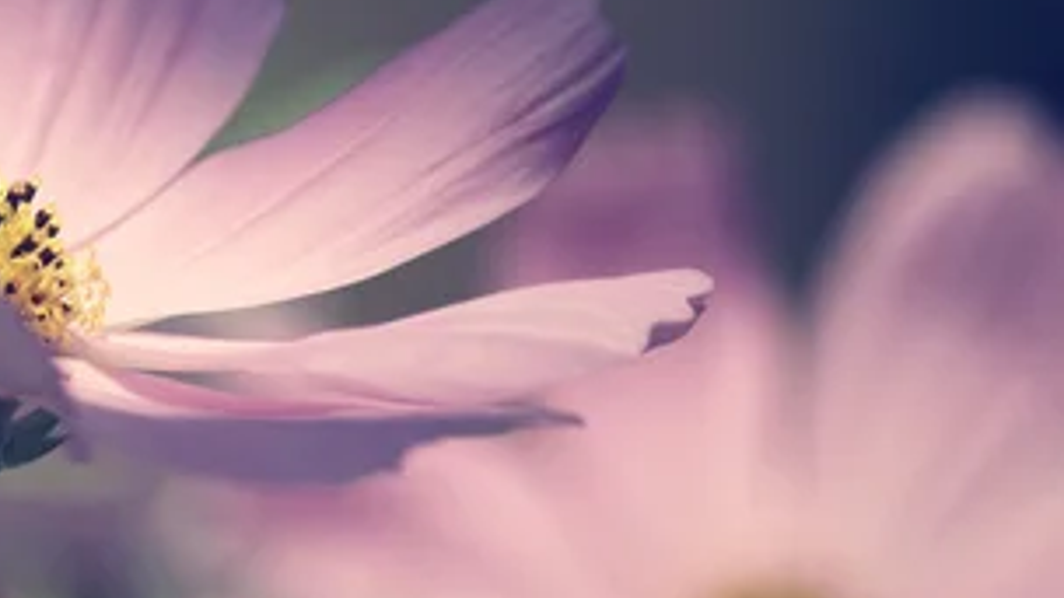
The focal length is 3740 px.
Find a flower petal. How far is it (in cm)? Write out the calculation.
Location: (453, 347)
Edges: (96, 354), (698, 312)
Apparent size = sqrt((698 - 96)^2 + (354 - 312)^2) = 603 px
Actual size ≈ 2.7 cm
Distance = focal length * actual size / apparent size = 3740 * 2.7 / 603 = 16.7 cm
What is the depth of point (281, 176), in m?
0.200
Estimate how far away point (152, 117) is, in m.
0.211
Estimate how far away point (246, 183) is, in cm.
20.3
